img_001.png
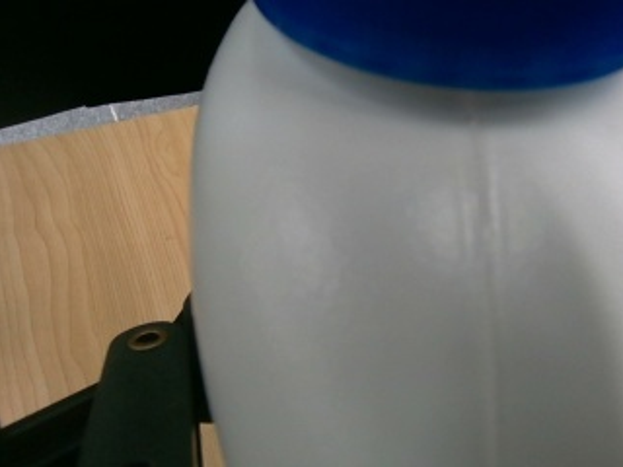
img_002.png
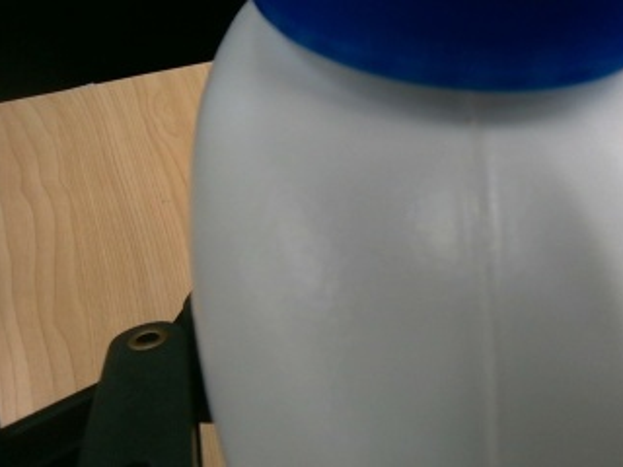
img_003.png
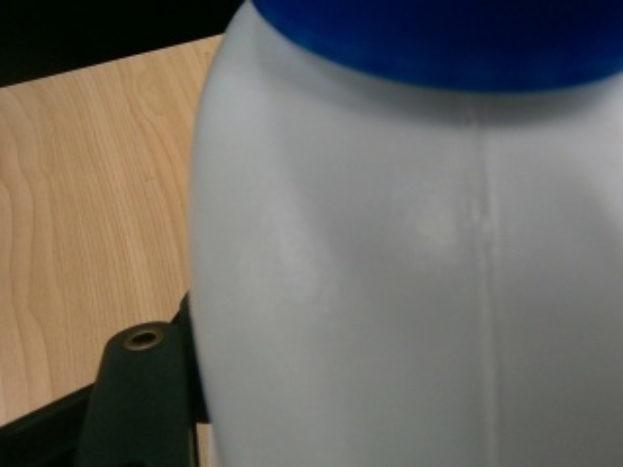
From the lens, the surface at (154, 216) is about 30 centimeters away.
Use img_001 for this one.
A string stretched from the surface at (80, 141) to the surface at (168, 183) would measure 12 centimeters.
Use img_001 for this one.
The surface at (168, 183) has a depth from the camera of 42 centimeters.
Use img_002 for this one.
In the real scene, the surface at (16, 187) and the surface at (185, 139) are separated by 14 centimeters, point to point.
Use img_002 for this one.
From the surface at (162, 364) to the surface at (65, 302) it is 27 centimeters.
